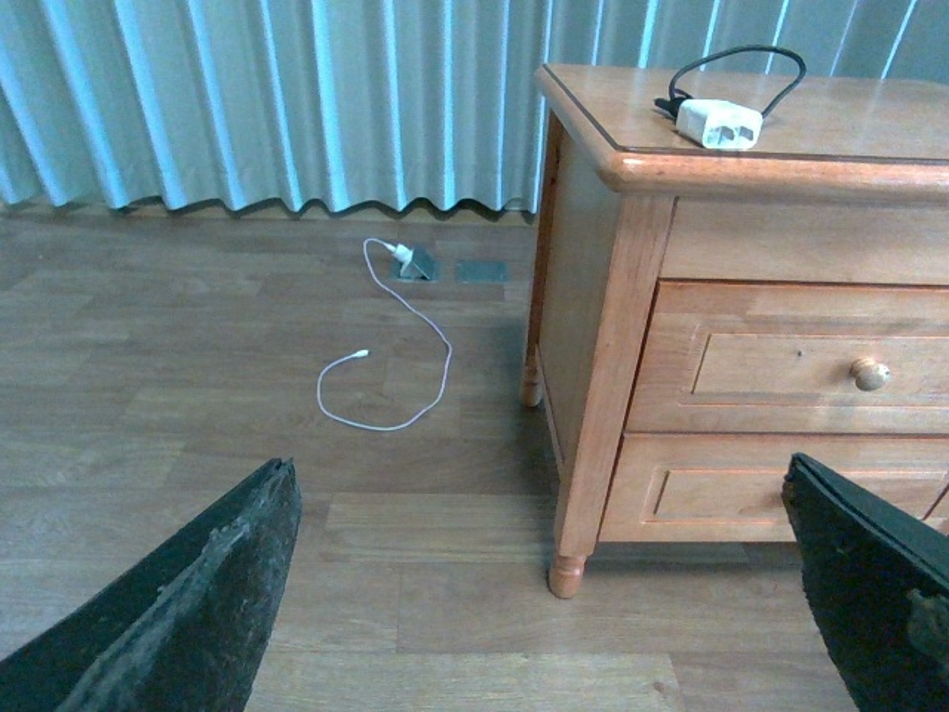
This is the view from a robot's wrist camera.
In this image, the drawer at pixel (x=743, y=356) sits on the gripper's right.
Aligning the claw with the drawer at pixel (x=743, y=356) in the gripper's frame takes 21.2 cm to the right and 16.6 cm down.
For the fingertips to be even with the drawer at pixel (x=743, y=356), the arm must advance 34.3 cm.
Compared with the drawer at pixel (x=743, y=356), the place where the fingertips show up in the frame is lower.
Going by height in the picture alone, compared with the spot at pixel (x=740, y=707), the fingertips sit higher.
